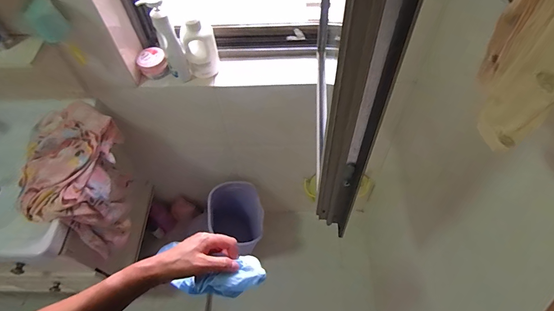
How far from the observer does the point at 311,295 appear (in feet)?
5.817

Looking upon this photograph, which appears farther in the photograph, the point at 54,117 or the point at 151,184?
the point at 151,184

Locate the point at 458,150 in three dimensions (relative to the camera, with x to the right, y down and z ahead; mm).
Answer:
(390, -10, 724)

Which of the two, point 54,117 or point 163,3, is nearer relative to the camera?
point 163,3

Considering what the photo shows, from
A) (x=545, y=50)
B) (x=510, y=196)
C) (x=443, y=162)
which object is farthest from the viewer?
(x=443, y=162)

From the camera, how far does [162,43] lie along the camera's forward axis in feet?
2.978

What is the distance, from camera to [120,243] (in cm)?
111.6

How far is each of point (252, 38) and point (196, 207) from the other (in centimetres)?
87.8

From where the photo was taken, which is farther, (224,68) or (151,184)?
(151,184)

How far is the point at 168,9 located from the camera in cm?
85.4

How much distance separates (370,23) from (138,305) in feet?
5.435

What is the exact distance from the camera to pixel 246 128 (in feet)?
5.581

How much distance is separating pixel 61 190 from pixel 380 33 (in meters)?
0.904

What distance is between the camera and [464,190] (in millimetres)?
721

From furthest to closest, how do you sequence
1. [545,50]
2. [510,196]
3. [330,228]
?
[330,228], [510,196], [545,50]

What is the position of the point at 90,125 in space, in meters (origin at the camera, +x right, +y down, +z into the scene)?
(-0.544, -0.088, 0.982)

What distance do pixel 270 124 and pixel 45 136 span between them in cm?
102.3

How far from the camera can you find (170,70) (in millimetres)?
969

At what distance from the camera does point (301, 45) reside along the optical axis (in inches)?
41.52

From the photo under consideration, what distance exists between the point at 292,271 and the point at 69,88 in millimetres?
1380

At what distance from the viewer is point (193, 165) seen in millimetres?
1625

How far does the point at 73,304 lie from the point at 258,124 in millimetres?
1348

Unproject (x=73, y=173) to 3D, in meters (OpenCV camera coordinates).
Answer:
(-0.556, 0.050, 0.916)
